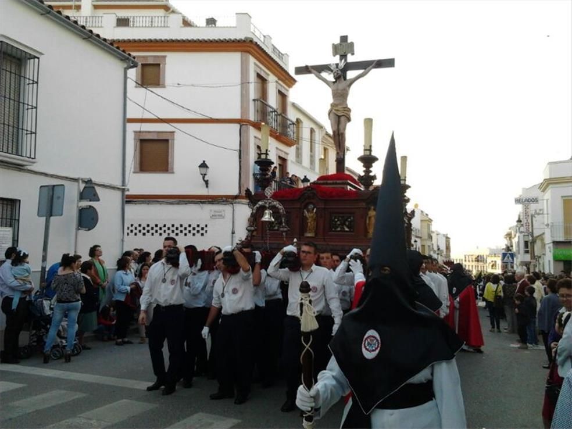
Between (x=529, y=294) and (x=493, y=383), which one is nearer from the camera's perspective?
(x=493, y=383)

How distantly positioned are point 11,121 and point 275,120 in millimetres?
13854

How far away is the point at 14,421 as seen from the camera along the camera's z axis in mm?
5652

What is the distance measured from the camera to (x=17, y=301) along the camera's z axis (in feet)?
28.5

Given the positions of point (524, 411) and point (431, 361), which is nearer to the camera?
point (431, 361)

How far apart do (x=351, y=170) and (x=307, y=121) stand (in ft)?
22.7

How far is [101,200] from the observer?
12711 millimetres

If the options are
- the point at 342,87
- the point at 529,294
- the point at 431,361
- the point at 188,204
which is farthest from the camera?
the point at 188,204

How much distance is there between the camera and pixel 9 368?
813 centimetres

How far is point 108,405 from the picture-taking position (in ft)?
20.6

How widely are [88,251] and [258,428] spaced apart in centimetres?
801

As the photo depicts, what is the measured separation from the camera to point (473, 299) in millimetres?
11852

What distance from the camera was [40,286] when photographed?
9719 millimetres

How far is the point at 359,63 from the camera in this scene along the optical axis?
9.78 metres

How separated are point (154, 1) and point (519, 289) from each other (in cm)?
2246

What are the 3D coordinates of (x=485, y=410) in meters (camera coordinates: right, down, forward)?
(2.37, 2.33, 6.36)

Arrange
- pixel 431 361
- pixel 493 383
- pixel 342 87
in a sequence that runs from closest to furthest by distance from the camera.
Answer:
pixel 431 361 → pixel 493 383 → pixel 342 87

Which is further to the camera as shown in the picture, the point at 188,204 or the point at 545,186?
the point at 545,186

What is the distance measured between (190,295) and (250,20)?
16.5 metres

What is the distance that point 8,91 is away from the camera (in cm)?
1053

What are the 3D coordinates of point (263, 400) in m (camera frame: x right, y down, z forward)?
(-0.28, 2.29, 6.61)

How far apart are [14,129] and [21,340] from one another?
4091 millimetres

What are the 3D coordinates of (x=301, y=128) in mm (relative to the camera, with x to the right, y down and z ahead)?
(831, -4657, 28859)
